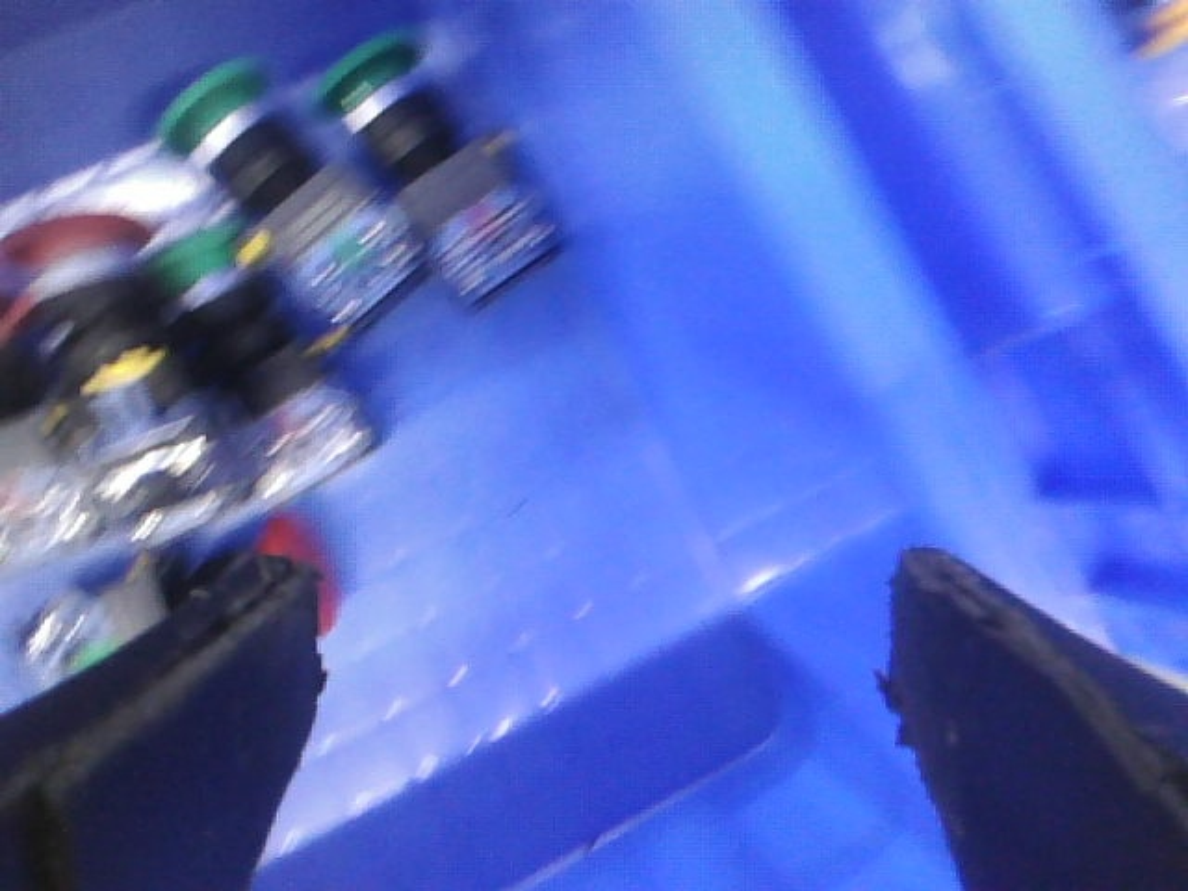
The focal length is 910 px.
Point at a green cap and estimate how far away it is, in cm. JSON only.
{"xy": [232, 84], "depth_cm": 25.0}
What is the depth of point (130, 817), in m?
0.074
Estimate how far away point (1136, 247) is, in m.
0.155
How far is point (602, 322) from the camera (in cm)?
29.3
